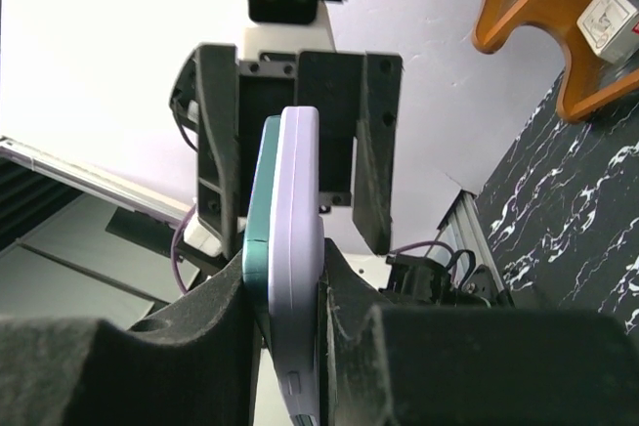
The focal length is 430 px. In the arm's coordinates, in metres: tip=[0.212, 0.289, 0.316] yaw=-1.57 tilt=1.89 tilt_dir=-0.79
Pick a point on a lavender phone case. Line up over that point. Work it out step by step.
Lavender phone case: pixel (300, 250)
Where the gripper would land: right of the image
Gap right in the image ≈ 0.007 m (measured parallel to the ground, though from here the point appears left of the landing spot)
Gap up in the image ≈ -0.046 m
Image right, in the arm's axes = (cos(yaw), sin(yaw)) = (cos(-1.57), sin(-1.57)) = (0.001, -1.000)
Image up, in the arm's axes = (-sin(yaw), cos(yaw)) = (1.000, 0.001)
Move = gap right × image right + gap up × image up = 0.007 × (0.001, -1.000) + (-0.046) × (1.000, 0.001) = (-0.046, -0.007) m
Target = tip + move = (0.212, 0.289) + (-0.046, -0.007) = (0.166, 0.282) m
Length of the move = √((-0.046)² + (-0.007)²) = 0.047 m
Lined up already (within 0.02 m)? 0.047 ≥ 0.02, so no
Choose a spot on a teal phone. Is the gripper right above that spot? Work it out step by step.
Teal phone: pixel (257, 201)
Where the gripper would land: right of the image
Gap right in the image ≈ 0.012 m (measured parallel to the ground, though from here the point appears left of the landing spot)
Gap up in the image ≈ -0.033 m
Image right, in the arm's axes = (cos(yaw), sin(yaw)) = (cos(-1.57), sin(-1.57)) = (0.001, -1.000)
Image up, in the arm's axes = (-sin(yaw), cos(yaw)) = (1.000, 0.001)
Move = gap right × image right + gap up × image up = 0.012 × (0.001, -1.000) + (-0.033) × (1.000, 0.001) = (-0.033, -0.012) m
Target = tip + move = (0.212, 0.289) + (-0.033, -0.012) = (0.179, 0.277) m
Length of the move = √((-0.033)² + (-0.012)²) = 0.035 m
Lined up (within 0.02 m)? 0.035 ≥ 0.02, so no
